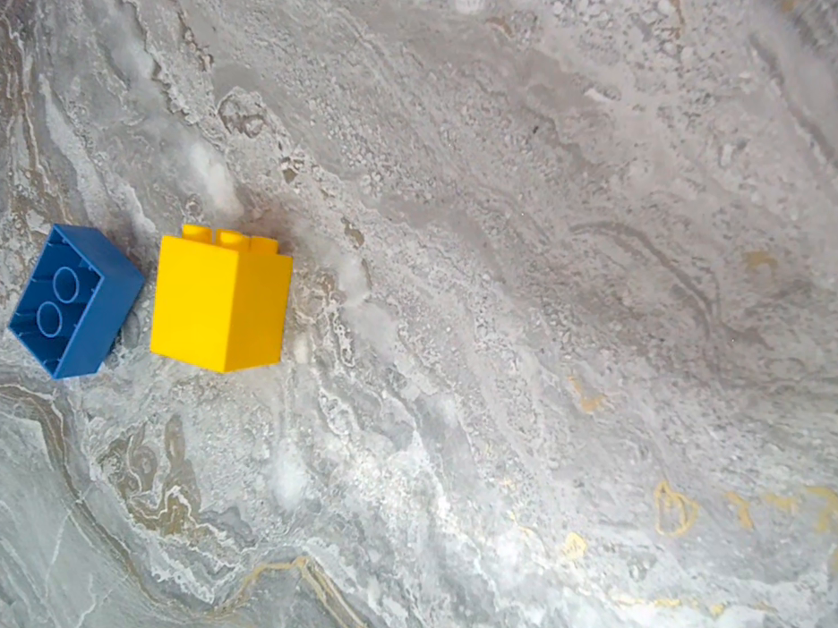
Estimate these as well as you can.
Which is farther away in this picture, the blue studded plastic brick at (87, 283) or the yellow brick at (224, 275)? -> the blue studded plastic brick
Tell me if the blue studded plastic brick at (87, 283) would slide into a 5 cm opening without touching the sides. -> yes
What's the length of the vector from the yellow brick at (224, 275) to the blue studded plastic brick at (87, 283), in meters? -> around 0.078 m
